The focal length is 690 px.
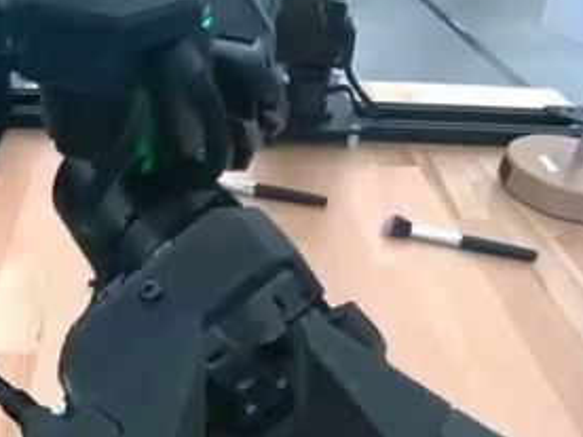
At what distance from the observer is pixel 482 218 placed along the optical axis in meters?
0.713

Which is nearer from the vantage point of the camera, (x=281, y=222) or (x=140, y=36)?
(x=140, y=36)

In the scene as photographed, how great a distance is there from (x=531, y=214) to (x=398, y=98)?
28.0cm

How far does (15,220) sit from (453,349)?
0.399 meters

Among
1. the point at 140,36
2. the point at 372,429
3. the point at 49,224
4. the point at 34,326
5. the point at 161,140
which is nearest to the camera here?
the point at 372,429

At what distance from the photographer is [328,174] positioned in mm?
757

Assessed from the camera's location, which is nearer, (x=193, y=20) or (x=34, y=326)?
(x=193, y=20)

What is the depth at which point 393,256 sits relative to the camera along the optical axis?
637 millimetres

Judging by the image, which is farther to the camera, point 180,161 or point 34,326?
point 34,326

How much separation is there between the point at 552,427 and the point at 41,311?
37.7 centimetres

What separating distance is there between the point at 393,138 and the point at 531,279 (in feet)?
0.896

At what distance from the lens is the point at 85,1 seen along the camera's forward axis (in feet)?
0.618

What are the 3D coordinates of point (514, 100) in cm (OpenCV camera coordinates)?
(28.8, -15.5, 96.5)

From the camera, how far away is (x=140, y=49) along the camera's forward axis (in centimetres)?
19.7

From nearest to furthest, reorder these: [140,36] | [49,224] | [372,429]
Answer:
[372,429] → [140,36] → [49,224]

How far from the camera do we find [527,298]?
0.607 meters

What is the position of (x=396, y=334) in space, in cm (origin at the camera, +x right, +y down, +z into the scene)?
(7.9, 9.0, 54.8)

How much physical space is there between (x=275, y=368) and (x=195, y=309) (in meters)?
0.026

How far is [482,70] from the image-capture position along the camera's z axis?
3533mm

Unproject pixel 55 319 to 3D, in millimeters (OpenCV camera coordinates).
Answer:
(-182, 78, 508)

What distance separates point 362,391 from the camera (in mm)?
81

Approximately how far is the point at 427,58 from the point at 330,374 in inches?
144.89

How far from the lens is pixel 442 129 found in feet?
2.796
